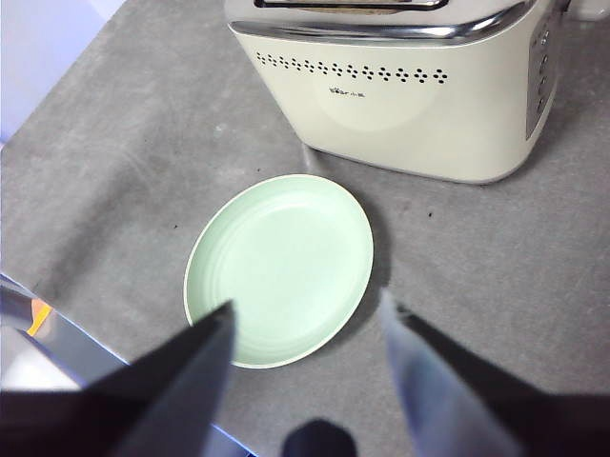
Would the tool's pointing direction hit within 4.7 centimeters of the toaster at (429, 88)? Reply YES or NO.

NO

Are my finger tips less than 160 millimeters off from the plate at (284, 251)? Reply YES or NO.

NO

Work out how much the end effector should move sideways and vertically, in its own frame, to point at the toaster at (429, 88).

Right 81 millimeters / up 54 millimeters

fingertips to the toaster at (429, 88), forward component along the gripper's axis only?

Roughly 197 millimeters

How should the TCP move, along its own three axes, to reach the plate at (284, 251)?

Left 28 millimeters / down 108 millimeters / forward 281 millimeters

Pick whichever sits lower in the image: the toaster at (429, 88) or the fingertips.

The fingertips

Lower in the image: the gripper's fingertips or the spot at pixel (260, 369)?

The spot at pixel (260, 369)

